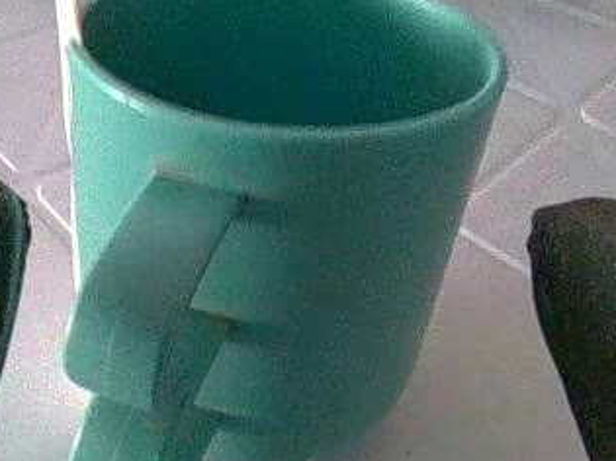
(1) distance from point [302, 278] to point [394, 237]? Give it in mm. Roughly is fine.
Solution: 17 millimeters.
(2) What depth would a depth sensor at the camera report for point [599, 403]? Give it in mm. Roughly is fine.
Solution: 90 millimeters.
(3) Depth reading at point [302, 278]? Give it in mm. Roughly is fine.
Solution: 131 millimeters.
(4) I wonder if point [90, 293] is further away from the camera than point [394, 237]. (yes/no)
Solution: No.
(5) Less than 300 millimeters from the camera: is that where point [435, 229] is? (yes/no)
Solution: Yes.
